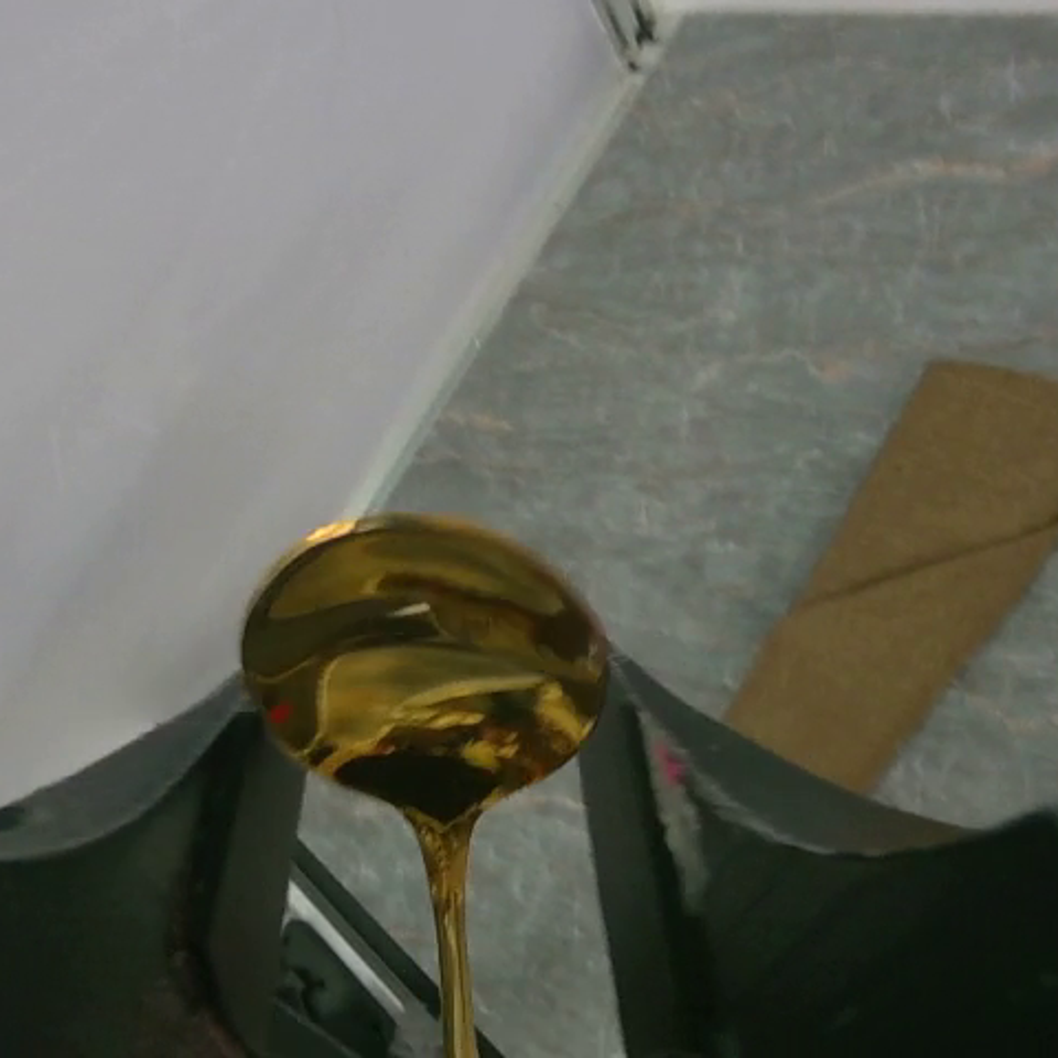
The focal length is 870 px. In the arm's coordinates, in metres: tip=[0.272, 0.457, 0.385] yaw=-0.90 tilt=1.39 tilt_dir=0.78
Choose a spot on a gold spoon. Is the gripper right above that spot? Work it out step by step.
Gold spoon: at (424, 662)
Spot straight below the gripper: (835, 871)
Error right in the image: about 0.017 m (measured in the arm's xy plane; from this camera angle, the point appears left of the landing spot)
Error up in the image: about -0.015 m (measured in the arm's xy plane; from this camera angle, the point appears above the landing spot)
Image right, in the arm's axes = (cos(yaw), sin(yaw)) = (cos(-0.90), sin(-0.90)) = (0.622, -0.783)
Image up, in the arm's axes = (-sin(yaw), cos(yaw)) = (0.783, 0.622)
Move = error right * image right + error up * image up = 0.017 * (0.622, -0.783) + (-0.015) * (0.783, 0.622) = (-0.001, -0.023) m
Target = tip + move = (0.272, 0.457) + (-0.001, -0.023) = (0.271, 0.434) m
Length of the move = sqrt((-0.001)^2 + (-0.023)^2) = 0.023 m
Lined up (within 0.02 m)? 0.023 >= 0.02, so no
